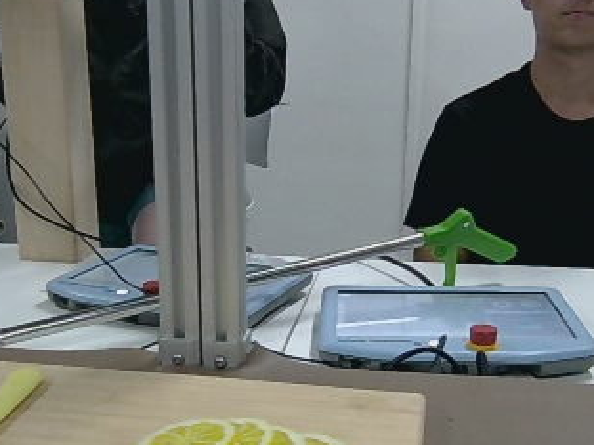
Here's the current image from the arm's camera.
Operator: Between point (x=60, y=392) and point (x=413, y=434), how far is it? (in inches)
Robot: 9.4
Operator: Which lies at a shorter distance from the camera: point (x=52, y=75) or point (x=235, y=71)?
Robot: point (x=235, y=71)
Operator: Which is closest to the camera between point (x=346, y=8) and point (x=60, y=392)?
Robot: point (x=60, y=392)
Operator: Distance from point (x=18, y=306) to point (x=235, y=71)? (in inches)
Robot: 25.7
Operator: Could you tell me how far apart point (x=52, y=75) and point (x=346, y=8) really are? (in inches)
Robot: 54.0
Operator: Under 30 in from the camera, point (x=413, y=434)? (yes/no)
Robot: Yes.
